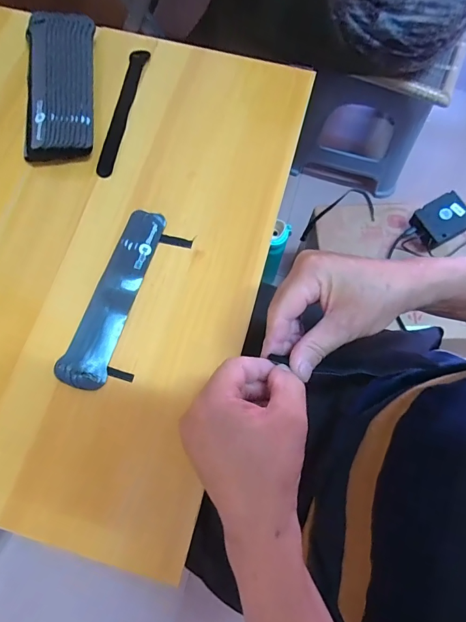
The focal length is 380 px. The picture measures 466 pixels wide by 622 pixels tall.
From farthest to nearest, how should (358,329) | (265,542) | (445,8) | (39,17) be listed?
(445,8)
(39,17)
(358,329)
(265,542)

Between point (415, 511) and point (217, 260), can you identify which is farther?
point (217, 260)

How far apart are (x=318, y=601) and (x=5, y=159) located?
56.0 centimetres

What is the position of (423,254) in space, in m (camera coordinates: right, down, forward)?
(0.355, -0.105, 0.735)

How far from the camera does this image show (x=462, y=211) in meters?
0.69

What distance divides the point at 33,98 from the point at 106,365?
335 millimetres

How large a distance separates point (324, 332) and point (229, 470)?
0.13m

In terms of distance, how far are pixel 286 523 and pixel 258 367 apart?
0.11m

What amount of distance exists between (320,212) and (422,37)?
1.011 ft

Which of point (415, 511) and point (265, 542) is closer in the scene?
point (265, 542)

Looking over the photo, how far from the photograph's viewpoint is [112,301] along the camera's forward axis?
39.5 cm

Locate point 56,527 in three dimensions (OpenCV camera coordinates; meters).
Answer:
(-0.152, 0.187, 0.319)

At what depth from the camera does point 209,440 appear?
245 mm

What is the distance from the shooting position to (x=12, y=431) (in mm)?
344

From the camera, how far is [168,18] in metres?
1.36

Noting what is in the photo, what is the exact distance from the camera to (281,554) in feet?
0.73

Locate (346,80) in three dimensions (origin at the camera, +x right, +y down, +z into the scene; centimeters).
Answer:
(22.4, -45.6, 78.9)

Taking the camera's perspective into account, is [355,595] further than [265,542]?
Yes

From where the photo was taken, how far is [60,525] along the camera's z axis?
321 mm

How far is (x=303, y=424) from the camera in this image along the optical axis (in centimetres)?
25.1

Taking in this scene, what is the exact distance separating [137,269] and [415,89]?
27.14 inches

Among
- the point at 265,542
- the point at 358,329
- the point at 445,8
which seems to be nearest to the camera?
the point at 265,542

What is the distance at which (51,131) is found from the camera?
1.427ft
